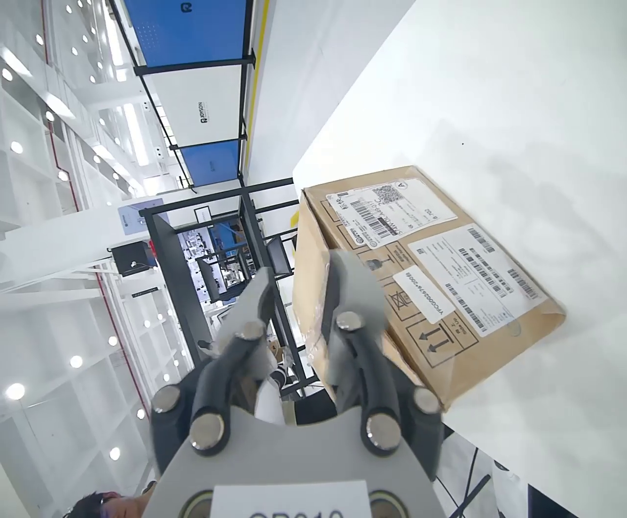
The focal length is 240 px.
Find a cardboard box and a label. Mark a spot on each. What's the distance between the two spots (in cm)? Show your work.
Cardboard box: pixel (464, 308), depth ≈ 20.0 cm
Label: pixel (477, 275), depth ≈ 21.9 cm
Offset across the image ≈ 3.7 cm
Depth offset = 21.9 − 20.0 = 1.9 cm
Straight-line distance = √(offset across the image² + depth offset²) = √(3.7² + 1.9²) = 4.2 cm
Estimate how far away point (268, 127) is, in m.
2.63
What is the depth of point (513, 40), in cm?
17.3
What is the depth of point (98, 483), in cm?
327.0
